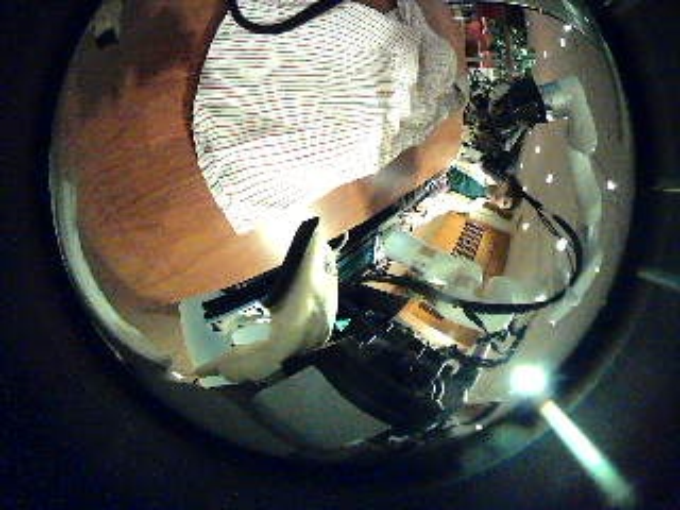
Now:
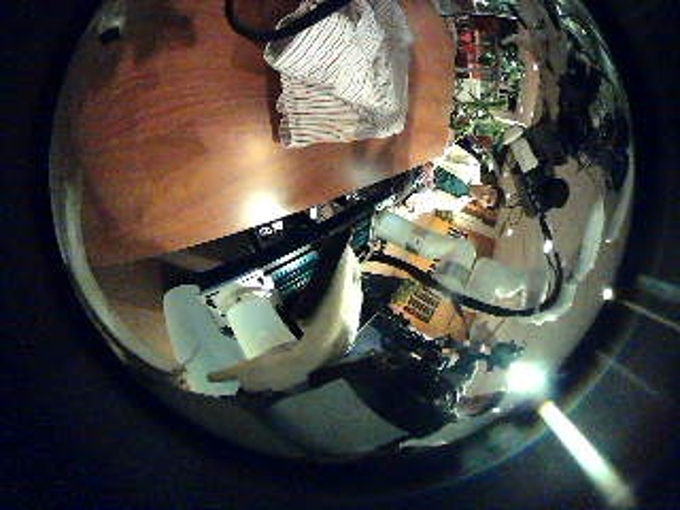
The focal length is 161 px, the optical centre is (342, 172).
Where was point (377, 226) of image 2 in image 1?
[381, 245]
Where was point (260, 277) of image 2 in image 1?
[259, 307]
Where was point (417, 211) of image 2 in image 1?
[430, 214]
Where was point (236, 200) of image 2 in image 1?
[215, 266]
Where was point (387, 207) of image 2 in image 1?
[394, 224]
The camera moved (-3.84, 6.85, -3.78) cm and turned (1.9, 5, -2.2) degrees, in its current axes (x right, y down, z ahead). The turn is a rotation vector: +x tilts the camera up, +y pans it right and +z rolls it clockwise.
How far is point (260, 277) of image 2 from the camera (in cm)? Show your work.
Same point in image 1: (259, 307)
Lens distortion: too large to triangulate
Estimated depth ≈ 23.9 cm
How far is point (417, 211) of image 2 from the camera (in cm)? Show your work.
Same point in image 1: (430, 214)
Lens distortion: too large to triangulate
Estimated depth ≈ 110.8 cm
